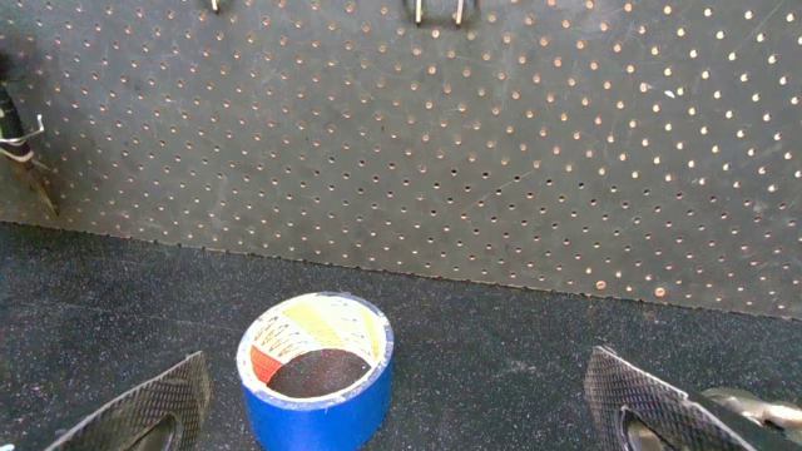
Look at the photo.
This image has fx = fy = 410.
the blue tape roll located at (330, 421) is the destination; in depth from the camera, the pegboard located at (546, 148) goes closer
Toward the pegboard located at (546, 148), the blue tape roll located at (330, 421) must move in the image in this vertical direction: up.
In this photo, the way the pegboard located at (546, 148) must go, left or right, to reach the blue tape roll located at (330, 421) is left.
